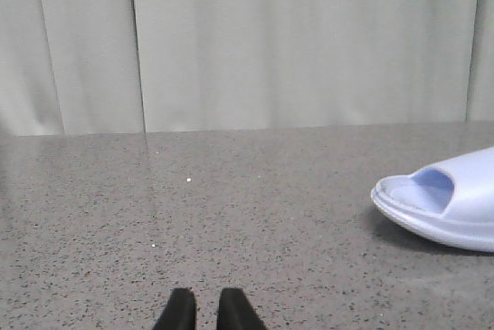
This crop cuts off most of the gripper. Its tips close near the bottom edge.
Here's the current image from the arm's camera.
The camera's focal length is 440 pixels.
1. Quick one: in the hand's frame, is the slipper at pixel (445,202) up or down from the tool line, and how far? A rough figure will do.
2 in down.
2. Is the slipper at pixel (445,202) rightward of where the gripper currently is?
Yes.
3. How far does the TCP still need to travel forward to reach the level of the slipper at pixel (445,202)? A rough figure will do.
8 in.
